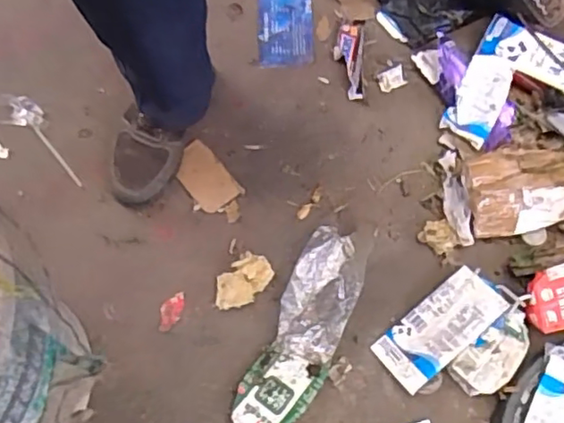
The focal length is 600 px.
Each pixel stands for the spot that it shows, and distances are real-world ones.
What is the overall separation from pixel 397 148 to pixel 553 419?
42.2cm

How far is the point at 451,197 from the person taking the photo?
0.847m

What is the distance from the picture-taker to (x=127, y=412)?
2.468 feet

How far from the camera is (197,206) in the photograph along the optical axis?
0.859m

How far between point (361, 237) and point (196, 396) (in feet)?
0.969

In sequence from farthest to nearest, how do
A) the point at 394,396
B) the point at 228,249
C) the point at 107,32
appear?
the point at 228,249, the point at 394,396, the point at 107,32

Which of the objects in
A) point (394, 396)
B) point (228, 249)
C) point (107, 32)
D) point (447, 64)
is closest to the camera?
point (107, 32)

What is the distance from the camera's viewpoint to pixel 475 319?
0.756 m

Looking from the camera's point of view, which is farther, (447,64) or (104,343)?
(447,64)

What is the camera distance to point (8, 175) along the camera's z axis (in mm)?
880

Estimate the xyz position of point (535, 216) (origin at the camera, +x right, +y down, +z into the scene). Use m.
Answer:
(0.355, 0.008, 0.820)

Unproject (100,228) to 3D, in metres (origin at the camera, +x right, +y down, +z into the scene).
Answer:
(-0.246, 0.023, 0.849)

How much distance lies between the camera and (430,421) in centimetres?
74.6

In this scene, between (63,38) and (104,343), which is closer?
(104,343)

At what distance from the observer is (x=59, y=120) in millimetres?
918

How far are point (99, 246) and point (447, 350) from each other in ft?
1.563

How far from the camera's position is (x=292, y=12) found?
99.4 cm

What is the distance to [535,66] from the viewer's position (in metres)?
0.896

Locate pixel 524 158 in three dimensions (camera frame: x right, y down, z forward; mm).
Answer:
(348, -76, 842)

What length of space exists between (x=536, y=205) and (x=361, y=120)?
0.943 feet

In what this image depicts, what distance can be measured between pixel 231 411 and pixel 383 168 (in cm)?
39.8

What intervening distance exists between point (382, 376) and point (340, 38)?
1.741 ft

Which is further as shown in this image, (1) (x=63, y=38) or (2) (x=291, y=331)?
(1) (x=63, y=38)
